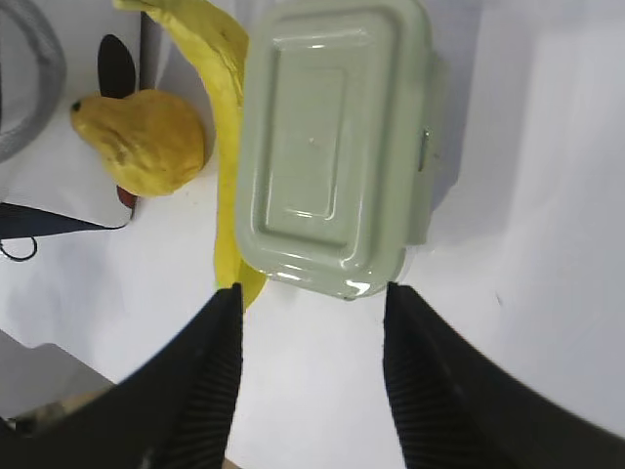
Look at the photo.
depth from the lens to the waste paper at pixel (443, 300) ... No waste paper visible.
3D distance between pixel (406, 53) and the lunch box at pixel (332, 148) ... 52 millimetres.
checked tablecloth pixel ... No checked tablecloth in this image.
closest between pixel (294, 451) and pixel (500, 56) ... Pixel (500, 56).
